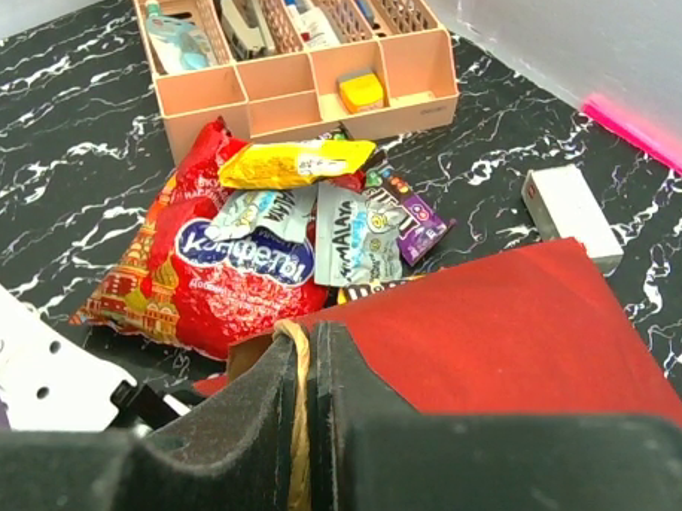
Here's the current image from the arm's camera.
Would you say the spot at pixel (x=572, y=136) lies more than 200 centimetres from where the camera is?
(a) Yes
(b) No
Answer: b
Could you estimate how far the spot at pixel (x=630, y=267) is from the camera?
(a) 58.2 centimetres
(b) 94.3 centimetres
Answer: a
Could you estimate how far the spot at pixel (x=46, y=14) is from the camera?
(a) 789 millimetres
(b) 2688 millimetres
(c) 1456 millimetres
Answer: a
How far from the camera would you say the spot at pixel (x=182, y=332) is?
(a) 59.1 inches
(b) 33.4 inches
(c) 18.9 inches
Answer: c
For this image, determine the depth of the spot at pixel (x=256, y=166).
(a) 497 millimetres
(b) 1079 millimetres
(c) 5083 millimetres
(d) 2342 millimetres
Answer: a
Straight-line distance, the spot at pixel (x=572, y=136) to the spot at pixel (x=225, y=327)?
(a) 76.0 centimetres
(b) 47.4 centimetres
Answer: b
